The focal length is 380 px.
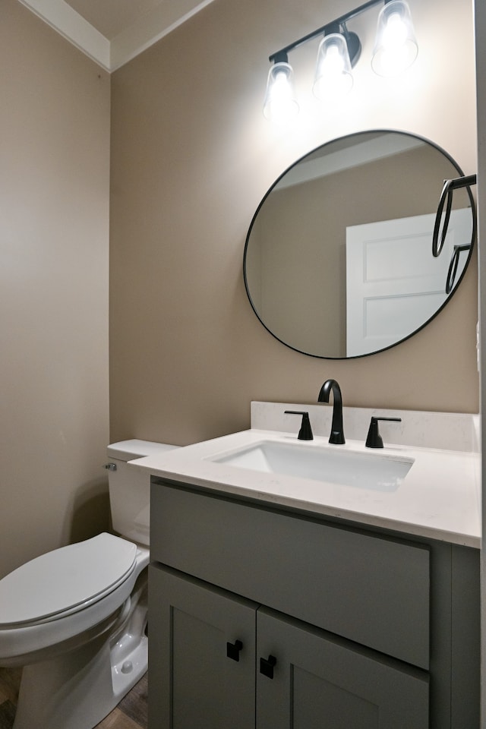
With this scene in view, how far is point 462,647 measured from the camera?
1.76 feet

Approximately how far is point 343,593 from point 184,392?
1053mm

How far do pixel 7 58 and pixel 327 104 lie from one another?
4.09 ft

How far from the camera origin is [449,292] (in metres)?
1.01

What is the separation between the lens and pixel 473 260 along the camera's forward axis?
98 centimetres

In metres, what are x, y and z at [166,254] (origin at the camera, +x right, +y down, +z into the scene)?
(-0.33, -0.48, 1.63)

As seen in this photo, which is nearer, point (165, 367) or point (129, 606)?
point (129, 606)

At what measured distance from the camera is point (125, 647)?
1354 millimetres

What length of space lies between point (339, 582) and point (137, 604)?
1.10 metres

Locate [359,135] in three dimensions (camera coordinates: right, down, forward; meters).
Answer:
(0.35, -0.69, 1.14)

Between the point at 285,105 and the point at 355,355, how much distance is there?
0.85m

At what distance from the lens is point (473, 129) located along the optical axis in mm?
987

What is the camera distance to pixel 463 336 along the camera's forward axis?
100cm

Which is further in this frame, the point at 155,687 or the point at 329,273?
the point at 329,273

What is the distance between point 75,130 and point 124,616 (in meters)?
1.98

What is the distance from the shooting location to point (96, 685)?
1.15m

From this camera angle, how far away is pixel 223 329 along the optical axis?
144 cm

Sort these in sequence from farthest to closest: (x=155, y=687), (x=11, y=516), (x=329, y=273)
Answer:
(x=11, y=516) → (x=329, y=273) → (x=155, y=687)

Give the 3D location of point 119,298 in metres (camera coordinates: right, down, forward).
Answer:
(-0.59, -0.32, 1.81)

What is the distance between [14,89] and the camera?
147cm

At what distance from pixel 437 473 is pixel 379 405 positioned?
1.12ft

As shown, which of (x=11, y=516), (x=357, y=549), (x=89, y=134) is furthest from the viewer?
(x=89, y=134)

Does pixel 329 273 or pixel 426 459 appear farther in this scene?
pixel 329 273
